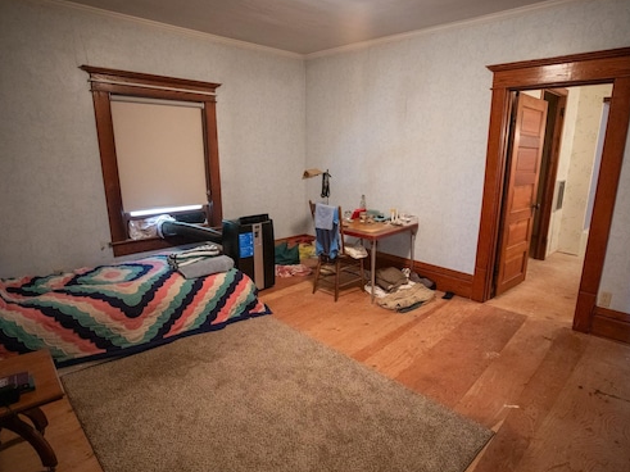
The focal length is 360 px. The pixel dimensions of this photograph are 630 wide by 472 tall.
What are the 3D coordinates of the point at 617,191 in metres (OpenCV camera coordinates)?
(2.29, -0.33, 2.59)

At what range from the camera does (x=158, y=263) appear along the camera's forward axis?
3388 millimetres

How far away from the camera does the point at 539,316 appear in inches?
125

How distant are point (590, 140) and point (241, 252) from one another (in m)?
4.74

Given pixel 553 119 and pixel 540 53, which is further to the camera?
pixel 553 119

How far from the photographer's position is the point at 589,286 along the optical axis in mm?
2792

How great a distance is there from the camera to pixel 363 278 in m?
3.86

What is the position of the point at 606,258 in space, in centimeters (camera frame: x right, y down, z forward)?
(230, 18, 270)

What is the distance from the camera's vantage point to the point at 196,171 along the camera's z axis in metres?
4.15

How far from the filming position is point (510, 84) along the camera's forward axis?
9.91 ft

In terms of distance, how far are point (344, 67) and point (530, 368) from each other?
372 centimetres

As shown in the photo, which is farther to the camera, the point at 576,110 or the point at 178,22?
the point at 576,110

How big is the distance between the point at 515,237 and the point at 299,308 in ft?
7.74

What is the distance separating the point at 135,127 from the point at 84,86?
0.50 meters

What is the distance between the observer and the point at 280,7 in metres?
3.06

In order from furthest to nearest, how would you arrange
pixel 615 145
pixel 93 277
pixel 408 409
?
pixel 93 277 → pixel 615 145 → pixel 408 409

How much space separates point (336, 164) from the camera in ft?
15.4

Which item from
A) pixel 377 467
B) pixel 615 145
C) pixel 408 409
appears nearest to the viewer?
pixel 377 467

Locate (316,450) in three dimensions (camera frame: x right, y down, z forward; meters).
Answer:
(0.01, 1.08, 1.80)

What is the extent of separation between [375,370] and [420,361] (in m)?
0.36

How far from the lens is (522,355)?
8.47ft

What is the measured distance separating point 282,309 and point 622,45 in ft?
11.1

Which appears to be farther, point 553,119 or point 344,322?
point 553,119
